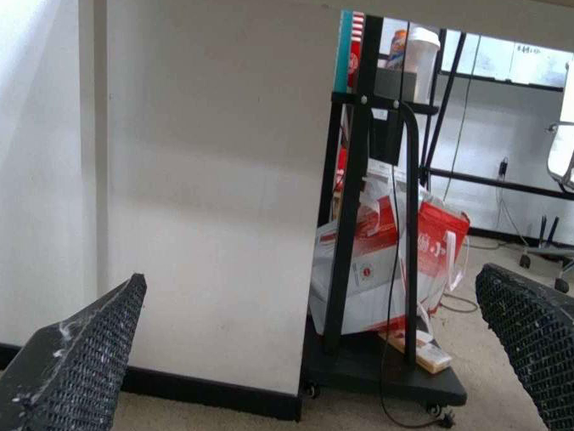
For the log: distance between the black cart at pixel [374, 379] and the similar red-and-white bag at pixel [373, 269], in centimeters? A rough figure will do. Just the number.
20

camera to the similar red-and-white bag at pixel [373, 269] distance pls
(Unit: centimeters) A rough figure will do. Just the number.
103

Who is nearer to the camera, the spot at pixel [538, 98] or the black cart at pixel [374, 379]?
black cart at pixel [374, 379]

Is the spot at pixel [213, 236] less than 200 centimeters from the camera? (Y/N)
Y

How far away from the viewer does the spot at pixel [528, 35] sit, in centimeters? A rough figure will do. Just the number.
71

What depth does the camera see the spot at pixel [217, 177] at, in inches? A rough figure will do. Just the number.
33

